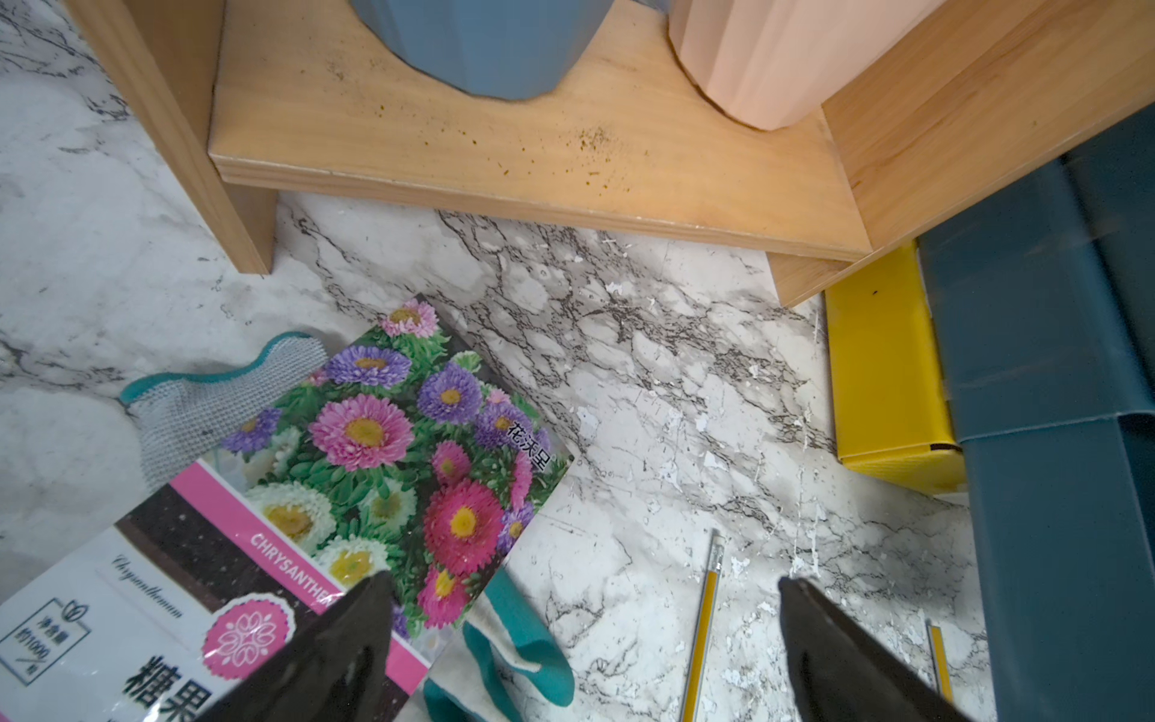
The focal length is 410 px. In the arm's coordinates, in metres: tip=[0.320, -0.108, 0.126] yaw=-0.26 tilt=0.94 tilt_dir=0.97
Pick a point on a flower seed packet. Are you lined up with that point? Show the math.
Flower seed packet: at (399, 467)
Where the gripper would land, going straight down: (491, 575)
Gap right in the picture ~ -0.044 m
Gap up in the picture ~ 0.039 m
Picture right, in the arm's axes = (cos(yaw), sin(yaw)) = (cos(-0.26), sin(-0.26)) = (0.966, -0.257)
Picture up, in the arm's axes = (-sin(yaw), cos(yaw)) = (0.257, 0.966)
Move = gap right * picture right + gap up * picture up = -0.044 * (0.966, -0.257) + 0.039 * (0.257, 0.966) = (-0.032, 0.049) m
New position = tip + move = (0.320, -0.108) + (-0.032, 0.049) = (0.288, -0.059) m
Distance to move = sqrt((-0.032)**2 + 0.049**2) = 0.059 m
Lined up (within 0.02 m)? 0.059 >= 0.02, so no
